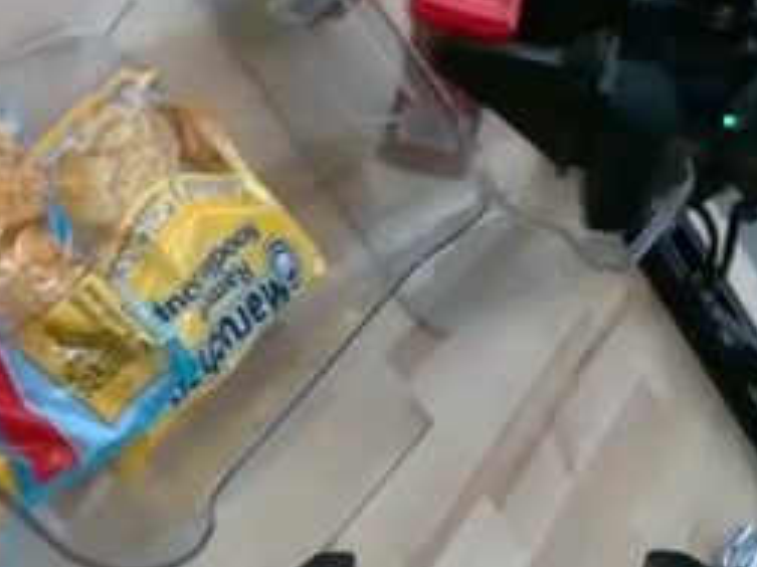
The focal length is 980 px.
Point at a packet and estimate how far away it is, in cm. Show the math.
Position in the image: (179, 218)
Opposite edges: (64, 114), (255, 340)
Size in pixels = sqrt((255 - 64)**2 + (340 - 114)**2) = 296 px
Real size ~ 10.4 cm
Depth = focal length * real size / size in pixels = 980 * 10.4 / 296 = 34.4 cm
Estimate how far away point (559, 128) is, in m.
0.42
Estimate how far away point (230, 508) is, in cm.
38.3
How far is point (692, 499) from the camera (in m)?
0.64
